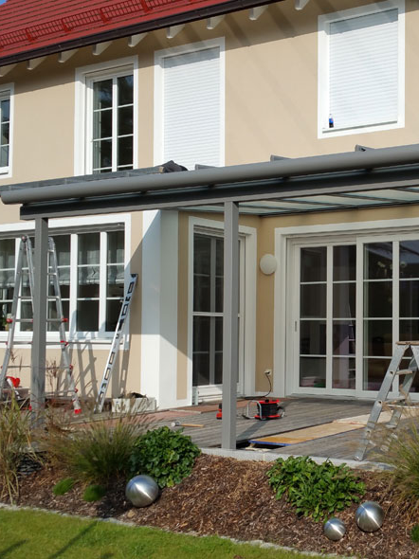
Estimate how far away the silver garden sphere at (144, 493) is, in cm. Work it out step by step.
Endpoints: (125, 491), (159, 491)
True span ≈ 25.5 cm
Span in the image = 159 - 125 = 34 px
Focal length ≈ 820 px
Depth = focal length · true span / span in the image = 820 · 25.5 / 34 = 615.0 cm
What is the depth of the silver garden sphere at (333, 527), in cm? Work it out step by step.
Endpoints: (334, 516), (334, 541)
True span ≈ 15.6 cm
Span in the image = 541 - 516 = 25 px
Depth = focal length · true span / span in the image = 820 · 15.6 / 25 = 511.7 cm
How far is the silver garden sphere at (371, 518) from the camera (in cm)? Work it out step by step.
Endpoints: (369, 500), (369, 532)
True span ≈ 20.2 cm
Span in the image = 532 - 500 = 32 px
Depth = focal length · true span / span in the image = 820 · 20.2 / 32 = 517.6 cm
